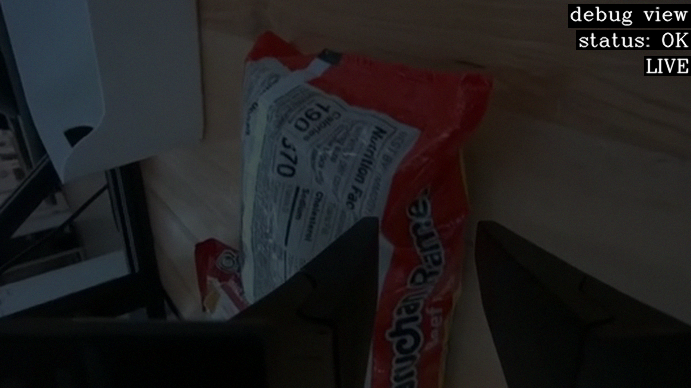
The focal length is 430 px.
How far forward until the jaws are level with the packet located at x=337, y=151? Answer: 1.6cm.
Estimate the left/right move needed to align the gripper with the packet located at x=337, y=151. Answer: Left: 2.5cm.
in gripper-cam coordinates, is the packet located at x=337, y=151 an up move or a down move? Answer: Up.
